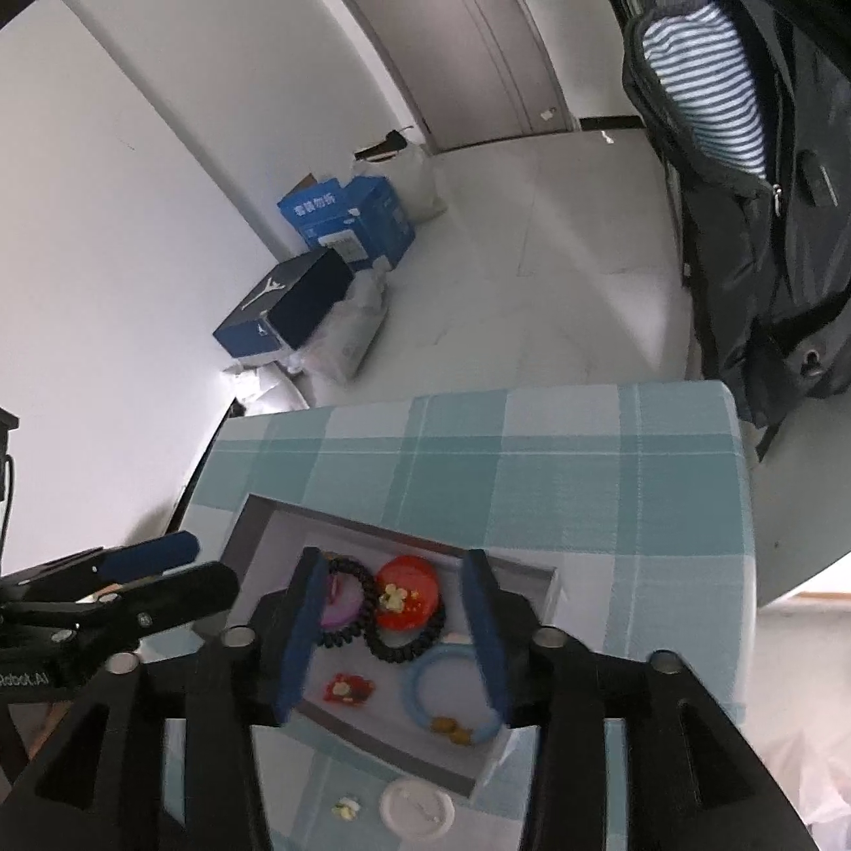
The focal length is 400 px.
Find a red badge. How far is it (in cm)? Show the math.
Pixel: (408, 589)
Endpoints: (378, 593), (439, 592)
Size in the image = √((439 - 378)² + (593 - 592)²) = 61 px
Actual size ≈ 3.2 cm
Depth = focal length × actual size / size in the image = 400 × 3.2 / 61 = 21.0 cm
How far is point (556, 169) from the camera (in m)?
1.249
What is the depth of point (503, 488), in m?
0.230
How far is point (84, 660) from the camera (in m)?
0.073
